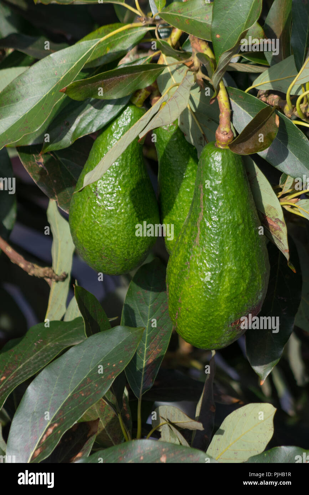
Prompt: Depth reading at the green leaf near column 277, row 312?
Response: About 444mm

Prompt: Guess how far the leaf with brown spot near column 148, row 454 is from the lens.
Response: About 346mm

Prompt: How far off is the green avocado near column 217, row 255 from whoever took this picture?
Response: About 349mm

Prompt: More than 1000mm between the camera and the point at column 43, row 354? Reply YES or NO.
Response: NO

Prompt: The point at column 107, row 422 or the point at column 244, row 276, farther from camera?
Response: The point at column 107, row 422

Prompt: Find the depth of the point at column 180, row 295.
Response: About 365mm

